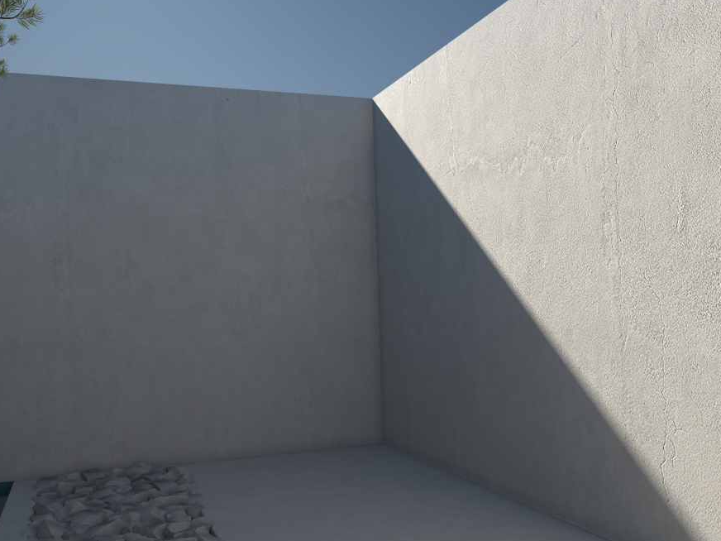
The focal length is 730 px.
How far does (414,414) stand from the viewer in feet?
17.2

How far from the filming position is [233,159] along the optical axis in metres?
5.49

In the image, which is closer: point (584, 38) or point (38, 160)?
point (584, 38)

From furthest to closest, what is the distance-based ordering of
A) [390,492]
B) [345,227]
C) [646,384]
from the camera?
[345,227] → [390,492] → [646,384]

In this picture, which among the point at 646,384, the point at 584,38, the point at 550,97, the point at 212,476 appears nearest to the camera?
the point at 646,384

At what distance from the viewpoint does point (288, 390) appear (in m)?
5.55

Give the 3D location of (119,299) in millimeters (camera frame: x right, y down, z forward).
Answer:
(-1705, 208, 5139)

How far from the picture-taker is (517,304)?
402 centimetres

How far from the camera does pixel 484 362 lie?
4341 millimetres

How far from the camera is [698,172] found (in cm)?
287

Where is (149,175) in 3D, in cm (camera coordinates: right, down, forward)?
(-152, -68, 526)

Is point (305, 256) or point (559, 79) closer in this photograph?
point (559, 79)

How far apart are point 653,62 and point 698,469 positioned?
1.66 metres

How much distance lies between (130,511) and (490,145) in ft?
9.55

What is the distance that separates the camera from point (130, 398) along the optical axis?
5127 millimetres

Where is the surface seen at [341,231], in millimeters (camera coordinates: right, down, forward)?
(-153, -307, 5771)

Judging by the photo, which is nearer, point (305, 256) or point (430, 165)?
point (430, 165)

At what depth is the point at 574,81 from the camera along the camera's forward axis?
3.57 metres

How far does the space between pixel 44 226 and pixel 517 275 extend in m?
3.19

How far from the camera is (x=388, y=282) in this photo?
18.6 feet

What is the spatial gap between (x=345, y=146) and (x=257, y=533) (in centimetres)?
324

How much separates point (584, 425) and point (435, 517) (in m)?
0.91

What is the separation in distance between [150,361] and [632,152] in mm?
3535
